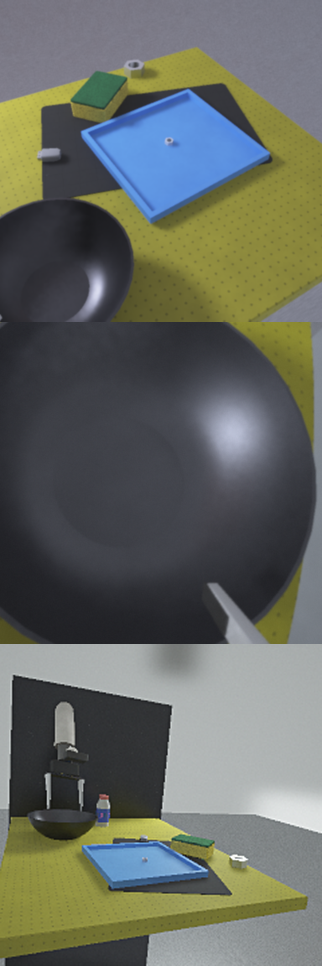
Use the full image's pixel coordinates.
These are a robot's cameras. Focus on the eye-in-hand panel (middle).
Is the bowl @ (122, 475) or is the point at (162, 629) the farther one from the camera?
the bowl @ (122, 475)
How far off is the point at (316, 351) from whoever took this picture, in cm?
roughly 69 cm
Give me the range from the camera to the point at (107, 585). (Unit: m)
roughly 0.20 m
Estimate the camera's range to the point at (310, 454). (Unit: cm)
roughly 20 cm
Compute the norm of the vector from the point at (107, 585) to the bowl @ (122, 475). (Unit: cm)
roughly 7 cm
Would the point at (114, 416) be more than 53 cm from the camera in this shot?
no
